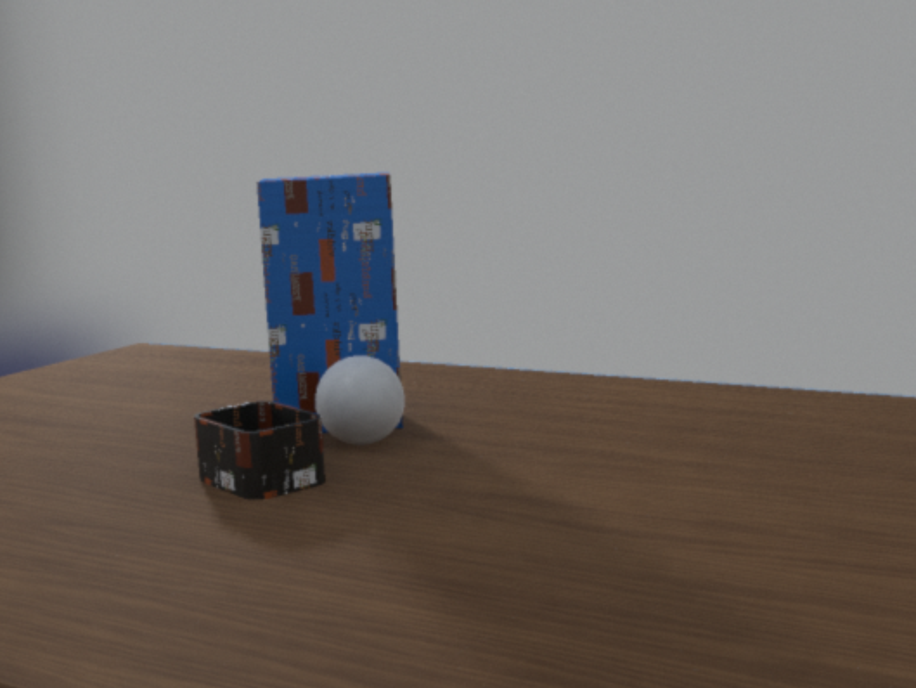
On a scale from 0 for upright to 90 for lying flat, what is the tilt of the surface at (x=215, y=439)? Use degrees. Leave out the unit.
0
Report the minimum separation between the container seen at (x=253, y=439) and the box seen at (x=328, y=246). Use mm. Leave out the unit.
79
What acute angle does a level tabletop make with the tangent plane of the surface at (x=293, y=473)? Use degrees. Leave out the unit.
90
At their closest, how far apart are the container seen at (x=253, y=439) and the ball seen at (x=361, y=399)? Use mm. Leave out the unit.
42
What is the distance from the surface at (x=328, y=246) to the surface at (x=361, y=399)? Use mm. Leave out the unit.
128
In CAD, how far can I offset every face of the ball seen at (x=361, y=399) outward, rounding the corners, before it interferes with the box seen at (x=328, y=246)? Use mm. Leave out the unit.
6
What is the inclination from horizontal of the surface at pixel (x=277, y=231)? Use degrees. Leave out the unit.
90
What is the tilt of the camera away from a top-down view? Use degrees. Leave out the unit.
80
